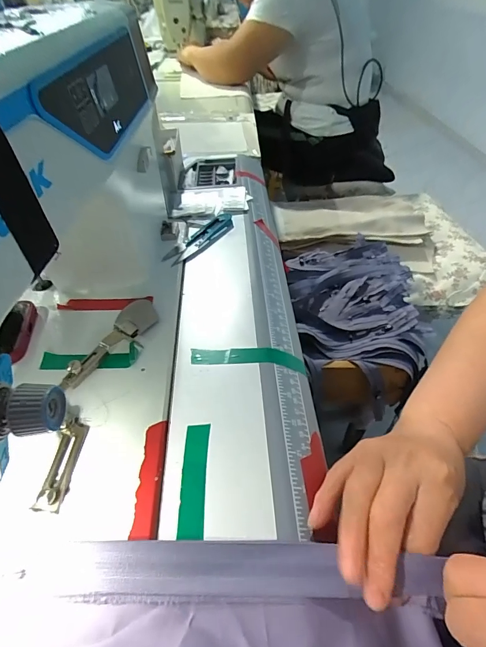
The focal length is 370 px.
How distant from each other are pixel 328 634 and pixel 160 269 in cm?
34.5

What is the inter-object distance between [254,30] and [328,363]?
908 mm

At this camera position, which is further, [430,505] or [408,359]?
[408,359]

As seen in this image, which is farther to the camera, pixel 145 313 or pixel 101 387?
pixel 145 313

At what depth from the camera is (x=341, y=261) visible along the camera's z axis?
0.787 metres

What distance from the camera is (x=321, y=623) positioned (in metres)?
0.200

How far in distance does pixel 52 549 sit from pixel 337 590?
17.0 centimetres

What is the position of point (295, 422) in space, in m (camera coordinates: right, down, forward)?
(0.041, 0.077, 0.285)

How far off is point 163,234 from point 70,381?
0.739 ft

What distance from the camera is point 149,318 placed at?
35.7 centimetres

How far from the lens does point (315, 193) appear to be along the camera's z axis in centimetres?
134.1

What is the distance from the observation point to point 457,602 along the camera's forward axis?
182mm

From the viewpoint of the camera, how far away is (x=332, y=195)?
1.339 m

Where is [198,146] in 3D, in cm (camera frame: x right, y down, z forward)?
(-8.2, -32.5, 67.4)

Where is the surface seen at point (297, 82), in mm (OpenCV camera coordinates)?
(166, -737, 1121)

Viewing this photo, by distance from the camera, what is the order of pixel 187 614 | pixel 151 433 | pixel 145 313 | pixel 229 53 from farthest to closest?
pixel 229 53 → pixel 145 313 → pixel 151 433 → pixel 187 614

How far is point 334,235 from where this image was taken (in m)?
0.942

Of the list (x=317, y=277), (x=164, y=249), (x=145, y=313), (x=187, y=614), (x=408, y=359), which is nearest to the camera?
(x=187, y=614)

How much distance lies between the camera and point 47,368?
1.073 ft

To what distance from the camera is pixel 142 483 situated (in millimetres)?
250

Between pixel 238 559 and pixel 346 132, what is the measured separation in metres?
1.313

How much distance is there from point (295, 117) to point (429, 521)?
1251 mm

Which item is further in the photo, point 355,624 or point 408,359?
point 408,359
